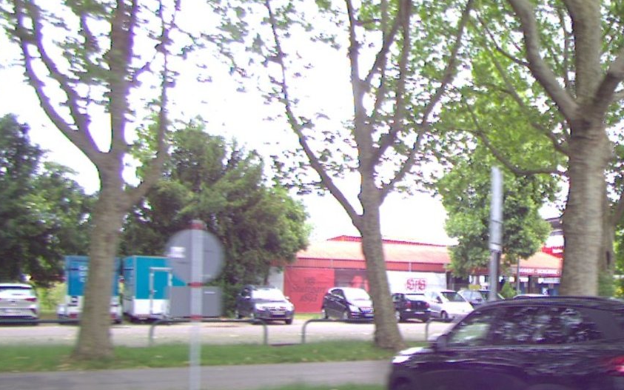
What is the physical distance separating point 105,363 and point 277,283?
2645 cm

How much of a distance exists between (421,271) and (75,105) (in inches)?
1185

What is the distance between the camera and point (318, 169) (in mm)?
20490

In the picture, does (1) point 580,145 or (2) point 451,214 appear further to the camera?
(2) point 451,214

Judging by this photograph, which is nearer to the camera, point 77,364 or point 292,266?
point 77,364

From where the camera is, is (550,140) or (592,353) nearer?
(592,353)

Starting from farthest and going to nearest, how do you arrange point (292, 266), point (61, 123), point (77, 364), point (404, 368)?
point (292, 266), point (61, 123), point (77, 364), point (404, 368)

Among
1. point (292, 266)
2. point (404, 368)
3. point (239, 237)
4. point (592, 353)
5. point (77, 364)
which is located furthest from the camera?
point (292, 266)

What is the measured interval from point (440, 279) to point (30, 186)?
75.5ft

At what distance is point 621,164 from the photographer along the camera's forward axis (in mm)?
25021

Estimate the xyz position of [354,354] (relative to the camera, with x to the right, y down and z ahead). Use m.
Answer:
(0.98, 3.58, 16.92)

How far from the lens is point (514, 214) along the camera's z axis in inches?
1612

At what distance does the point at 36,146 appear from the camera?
3520 centimetres

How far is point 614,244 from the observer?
2514cm

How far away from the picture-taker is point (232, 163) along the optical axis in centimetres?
3868

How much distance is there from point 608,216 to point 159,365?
1430cm

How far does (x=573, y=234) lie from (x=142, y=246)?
2739 centimetres

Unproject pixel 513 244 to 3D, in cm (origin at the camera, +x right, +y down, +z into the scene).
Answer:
(1165, 264, 4120)

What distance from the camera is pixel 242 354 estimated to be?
16.3 metres

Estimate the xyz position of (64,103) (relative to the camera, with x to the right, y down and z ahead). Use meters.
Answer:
(-5.26, -1.82, 17.63)

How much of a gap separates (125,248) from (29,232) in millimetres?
4161

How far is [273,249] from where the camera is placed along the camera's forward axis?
38868mm

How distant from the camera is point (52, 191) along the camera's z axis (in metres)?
34.0
